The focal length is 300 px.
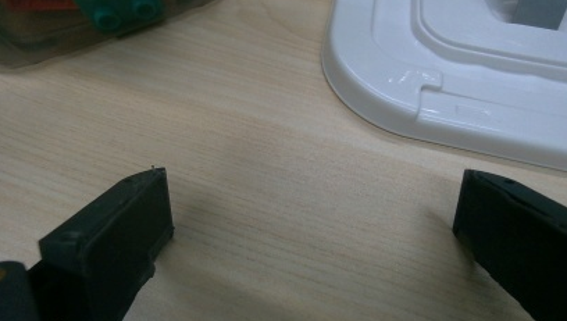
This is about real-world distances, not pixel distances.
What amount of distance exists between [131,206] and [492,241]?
0.273 feet

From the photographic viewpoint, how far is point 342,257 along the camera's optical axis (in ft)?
0.305

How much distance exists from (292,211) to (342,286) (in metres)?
0.027

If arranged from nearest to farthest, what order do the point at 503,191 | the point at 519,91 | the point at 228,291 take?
the point at 503,191 → the point at 228,291 → the point at 519,91

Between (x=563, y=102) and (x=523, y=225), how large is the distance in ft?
0.266

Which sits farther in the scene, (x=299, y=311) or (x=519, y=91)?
(x=519, y=91)

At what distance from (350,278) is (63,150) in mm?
111

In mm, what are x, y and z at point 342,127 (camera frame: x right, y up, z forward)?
(22, 13, 115)

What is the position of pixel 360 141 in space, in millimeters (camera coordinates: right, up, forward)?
(29, 7, 112)

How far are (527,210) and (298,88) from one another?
8.6 centimetres

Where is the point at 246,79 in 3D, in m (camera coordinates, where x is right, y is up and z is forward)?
(-0.015, 0.034, 0.126)

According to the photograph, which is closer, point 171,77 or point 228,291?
point 228,291

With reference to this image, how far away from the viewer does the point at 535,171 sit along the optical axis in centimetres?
10.6

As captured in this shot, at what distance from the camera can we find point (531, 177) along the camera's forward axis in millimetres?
105

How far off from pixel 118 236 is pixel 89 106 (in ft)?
0.274

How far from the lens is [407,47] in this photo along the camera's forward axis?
0.404 feet

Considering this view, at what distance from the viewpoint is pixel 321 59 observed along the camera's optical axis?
0.131 metres

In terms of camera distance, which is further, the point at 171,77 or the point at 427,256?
the point at 171,77

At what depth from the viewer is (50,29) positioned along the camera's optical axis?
0.441 feet

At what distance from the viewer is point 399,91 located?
0.107 m

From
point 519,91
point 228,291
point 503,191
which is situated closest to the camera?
point 503,191

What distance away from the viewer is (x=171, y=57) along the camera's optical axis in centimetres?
13.3

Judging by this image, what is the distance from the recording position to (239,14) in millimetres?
145
